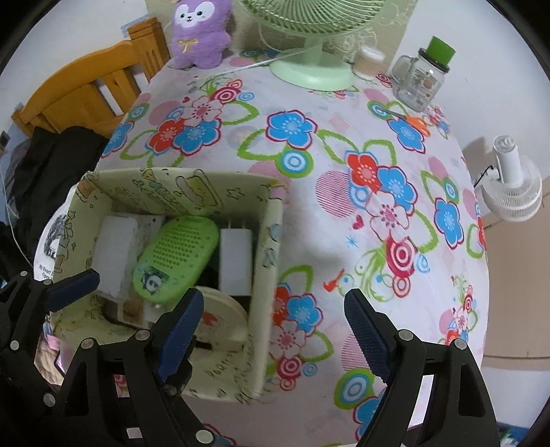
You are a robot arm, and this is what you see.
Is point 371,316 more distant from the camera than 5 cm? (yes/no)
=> yes
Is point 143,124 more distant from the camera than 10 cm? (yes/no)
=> yes
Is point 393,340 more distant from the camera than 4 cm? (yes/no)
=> yes
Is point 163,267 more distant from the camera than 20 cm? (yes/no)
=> no
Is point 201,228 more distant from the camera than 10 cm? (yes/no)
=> yes
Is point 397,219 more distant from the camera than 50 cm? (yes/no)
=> no
